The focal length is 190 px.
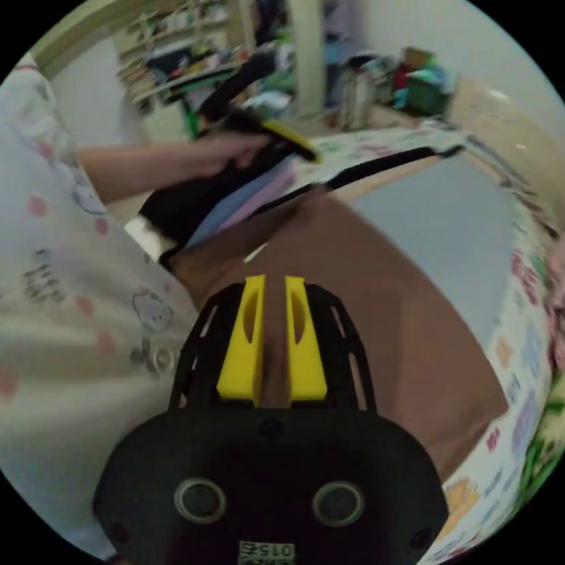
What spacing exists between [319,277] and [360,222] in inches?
7.34

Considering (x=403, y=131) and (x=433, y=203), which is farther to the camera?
(x=403, y=131)

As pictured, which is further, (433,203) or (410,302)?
(433,203)

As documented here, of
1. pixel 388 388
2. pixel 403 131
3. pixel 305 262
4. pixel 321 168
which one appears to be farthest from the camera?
pixel 403 131

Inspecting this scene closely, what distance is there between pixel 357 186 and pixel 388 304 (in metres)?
0.383

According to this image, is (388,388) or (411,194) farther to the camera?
(411,194)

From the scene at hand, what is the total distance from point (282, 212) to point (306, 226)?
7.3 centimetres

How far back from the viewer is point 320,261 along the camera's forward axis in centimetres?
36.4

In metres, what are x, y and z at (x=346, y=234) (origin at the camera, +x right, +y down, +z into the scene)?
(0.140, -0.105, 0.395)

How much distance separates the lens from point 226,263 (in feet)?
1.203

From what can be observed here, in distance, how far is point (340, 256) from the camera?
0.368 meters

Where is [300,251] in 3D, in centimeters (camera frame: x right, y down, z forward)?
(3.6, -6.2, 38.0)

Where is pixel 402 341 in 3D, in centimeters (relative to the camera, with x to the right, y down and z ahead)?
(19.9, 9.7, 27.2)

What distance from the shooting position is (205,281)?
346 millimetres

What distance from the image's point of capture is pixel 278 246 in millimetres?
389

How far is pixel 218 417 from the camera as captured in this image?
0.150ft

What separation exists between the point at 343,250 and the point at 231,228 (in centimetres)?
24.8

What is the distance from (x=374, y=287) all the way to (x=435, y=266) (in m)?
0.185

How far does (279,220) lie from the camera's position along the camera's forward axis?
42.8 cm

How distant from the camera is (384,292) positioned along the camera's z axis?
12.57 inches

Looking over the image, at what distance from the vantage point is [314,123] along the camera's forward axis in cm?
217.5

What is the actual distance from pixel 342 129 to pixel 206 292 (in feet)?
9.228

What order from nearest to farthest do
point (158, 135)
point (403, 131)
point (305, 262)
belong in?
point (305, 262) < point (403, 131) < point (158, 135)
